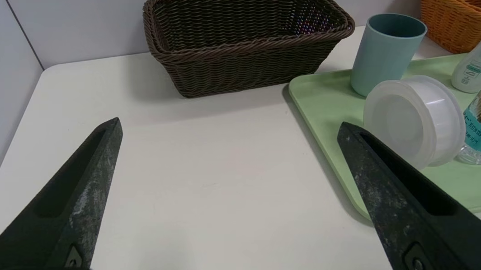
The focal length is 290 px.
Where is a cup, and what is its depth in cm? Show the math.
Position in the image: (384, 54)
Edges: (361, 42), (407, 66)
Size in pixels = √((407 − 361)² + (66 − 42)²) = 52 px
True size ≈ 6.9 cm
Depth = focal length × true size / size in pixels = 290 × 6.9 / 52 = 38.5 cm
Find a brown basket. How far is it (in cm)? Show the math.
Position in the image: (240, 55)
Edges: (149, 50), (353, 21)
Size in pixels = √((353 − 149)² + (50 − 21)²) = 206 px
True size ≈ 29.0 cm
Depth = focal length × true size / size in pixels = 290 × 29.0 / 206 = 40.8 cm
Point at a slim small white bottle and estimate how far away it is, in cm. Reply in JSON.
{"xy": [475, 67], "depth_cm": 41.1}
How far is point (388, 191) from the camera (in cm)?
9.0
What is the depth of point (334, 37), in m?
0.393
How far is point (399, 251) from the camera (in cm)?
8.5
